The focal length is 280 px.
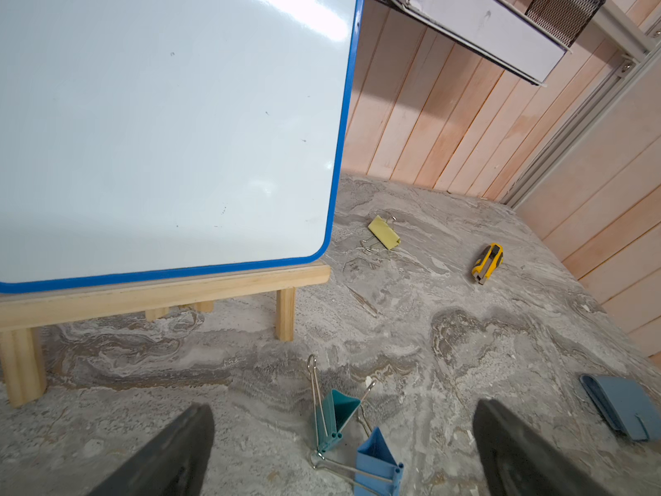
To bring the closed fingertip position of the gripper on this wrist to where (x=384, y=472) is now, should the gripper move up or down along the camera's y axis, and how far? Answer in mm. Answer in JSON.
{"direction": "down", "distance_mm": 94}

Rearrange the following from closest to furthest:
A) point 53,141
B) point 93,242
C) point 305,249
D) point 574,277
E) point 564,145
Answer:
1. point 53,141
2. point 93,242
3. point 305,249
4. point 574,277
5. point 564,145

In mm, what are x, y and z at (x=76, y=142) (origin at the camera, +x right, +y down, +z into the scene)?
(-125, -49, 144)

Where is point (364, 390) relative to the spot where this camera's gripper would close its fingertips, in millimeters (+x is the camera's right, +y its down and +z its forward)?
(29, 78, 174)

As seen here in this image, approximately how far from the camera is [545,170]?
69.3 cm

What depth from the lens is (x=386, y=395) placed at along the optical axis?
0.272m

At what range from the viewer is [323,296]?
323 millimetres

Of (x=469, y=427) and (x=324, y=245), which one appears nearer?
(x=324, y=245)

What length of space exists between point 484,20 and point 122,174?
1.224 ft

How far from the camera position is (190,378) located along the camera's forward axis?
0.744ft

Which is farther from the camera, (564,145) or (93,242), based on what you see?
(564,145)

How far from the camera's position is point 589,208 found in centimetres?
61.8

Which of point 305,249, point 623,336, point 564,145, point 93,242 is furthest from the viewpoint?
point 564,145

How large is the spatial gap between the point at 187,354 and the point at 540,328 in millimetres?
501

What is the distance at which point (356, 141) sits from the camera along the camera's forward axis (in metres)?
0.543

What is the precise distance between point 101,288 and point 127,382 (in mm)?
85

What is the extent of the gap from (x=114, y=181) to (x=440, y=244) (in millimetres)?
454

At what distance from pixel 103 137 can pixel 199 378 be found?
0.172m

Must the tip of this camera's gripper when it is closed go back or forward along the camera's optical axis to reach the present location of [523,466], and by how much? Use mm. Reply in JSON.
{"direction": "back", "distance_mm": 34}

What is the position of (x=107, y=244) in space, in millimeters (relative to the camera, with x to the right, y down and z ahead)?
(-127, -2, 165)

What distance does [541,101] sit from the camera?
1.939 ft

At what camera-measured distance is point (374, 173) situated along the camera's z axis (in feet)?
1.963

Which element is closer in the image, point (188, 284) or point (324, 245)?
point (188, 284)

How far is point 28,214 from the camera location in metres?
0.146

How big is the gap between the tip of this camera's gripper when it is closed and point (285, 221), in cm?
14.1

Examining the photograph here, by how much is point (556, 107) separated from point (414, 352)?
657 millimetres

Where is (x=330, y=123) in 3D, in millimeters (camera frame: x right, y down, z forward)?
(0, -82, 198)
